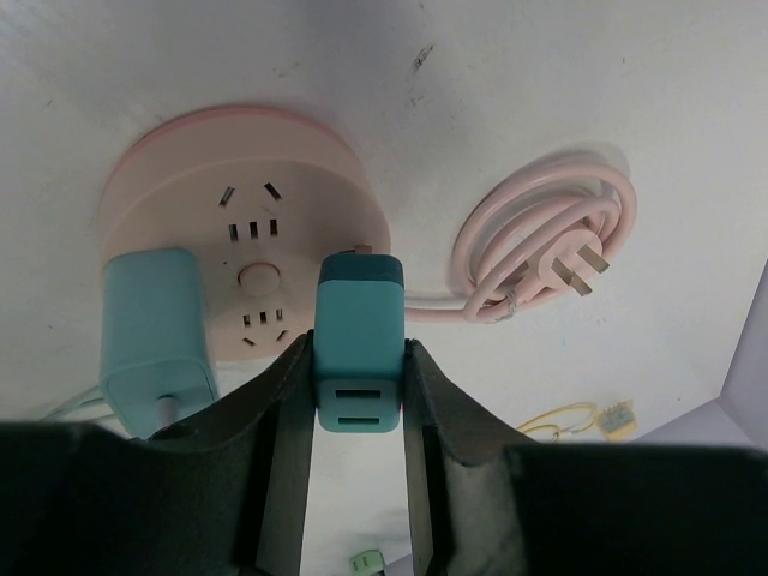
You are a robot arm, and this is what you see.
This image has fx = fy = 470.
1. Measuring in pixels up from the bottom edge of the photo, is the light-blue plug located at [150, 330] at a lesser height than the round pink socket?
yes
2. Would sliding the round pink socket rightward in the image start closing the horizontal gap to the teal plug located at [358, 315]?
yes
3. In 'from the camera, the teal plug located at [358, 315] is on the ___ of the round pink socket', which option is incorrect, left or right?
left
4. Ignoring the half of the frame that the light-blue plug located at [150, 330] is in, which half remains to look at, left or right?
right
